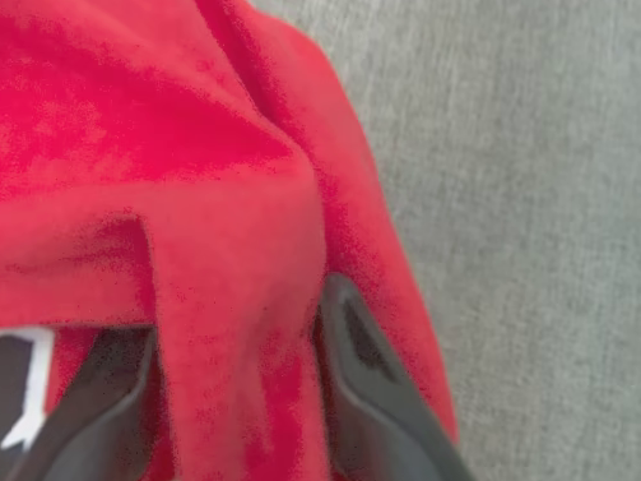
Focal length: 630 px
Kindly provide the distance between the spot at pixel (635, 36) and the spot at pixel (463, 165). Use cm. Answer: 7.0
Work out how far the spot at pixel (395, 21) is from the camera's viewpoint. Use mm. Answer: 177
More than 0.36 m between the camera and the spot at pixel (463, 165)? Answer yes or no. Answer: no
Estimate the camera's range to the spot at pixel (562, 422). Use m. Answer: 0.152
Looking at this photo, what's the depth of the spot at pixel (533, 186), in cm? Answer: 17.0
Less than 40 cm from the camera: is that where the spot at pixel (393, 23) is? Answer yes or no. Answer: yes
